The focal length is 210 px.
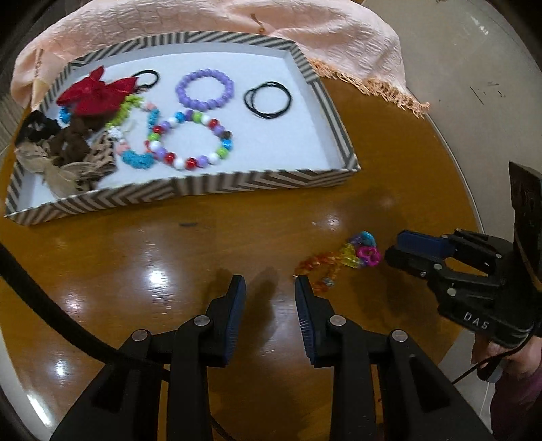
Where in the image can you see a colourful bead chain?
[342, 260]

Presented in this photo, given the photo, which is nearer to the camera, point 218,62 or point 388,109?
point 218,62

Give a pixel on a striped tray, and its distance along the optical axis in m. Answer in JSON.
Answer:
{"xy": [189, 188], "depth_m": 0.132}

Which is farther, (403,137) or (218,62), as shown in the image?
(403,137)

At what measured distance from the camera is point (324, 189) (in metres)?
0.19

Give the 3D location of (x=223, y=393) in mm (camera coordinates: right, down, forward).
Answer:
(-36, 124, 116)

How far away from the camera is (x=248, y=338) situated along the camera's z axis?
0.442 ft

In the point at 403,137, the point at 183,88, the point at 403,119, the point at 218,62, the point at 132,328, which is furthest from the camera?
the point at 403,119

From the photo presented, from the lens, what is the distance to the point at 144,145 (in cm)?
14.7

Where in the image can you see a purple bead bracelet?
[205, 88]

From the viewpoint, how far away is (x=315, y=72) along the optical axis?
0.613 feet

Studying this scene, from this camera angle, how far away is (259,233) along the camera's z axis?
0.523 ft

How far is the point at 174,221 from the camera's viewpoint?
0.14m

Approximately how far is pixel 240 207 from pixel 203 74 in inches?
6.67

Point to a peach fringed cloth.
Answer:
(322, 37)

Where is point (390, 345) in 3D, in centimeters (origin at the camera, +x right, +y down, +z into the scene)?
(4.6, 4.5, 6.1)

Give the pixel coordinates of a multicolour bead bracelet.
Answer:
[189,140]

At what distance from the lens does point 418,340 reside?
0.18m

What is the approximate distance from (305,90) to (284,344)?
0.26m

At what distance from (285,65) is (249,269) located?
27.4 centimetres

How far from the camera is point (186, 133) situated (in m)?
0.16

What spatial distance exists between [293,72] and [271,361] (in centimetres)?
32.3

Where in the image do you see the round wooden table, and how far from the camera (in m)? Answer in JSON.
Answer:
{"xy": [169, 255], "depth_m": 0.135}
